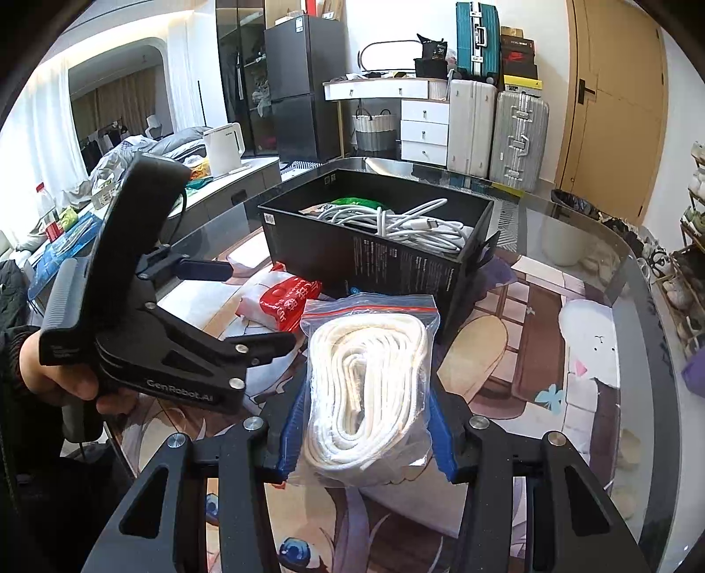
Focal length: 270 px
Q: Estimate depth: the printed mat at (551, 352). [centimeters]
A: Around 18.0 centimeters
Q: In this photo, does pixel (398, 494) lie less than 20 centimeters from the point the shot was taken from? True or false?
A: True
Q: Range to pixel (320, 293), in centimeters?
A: Around 23.6 centimeters
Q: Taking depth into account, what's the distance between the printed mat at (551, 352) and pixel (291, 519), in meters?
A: Around 0.219 meters
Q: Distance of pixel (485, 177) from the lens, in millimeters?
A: Around 1582 millimeters
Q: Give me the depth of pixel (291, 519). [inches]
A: Around 4.3 inches
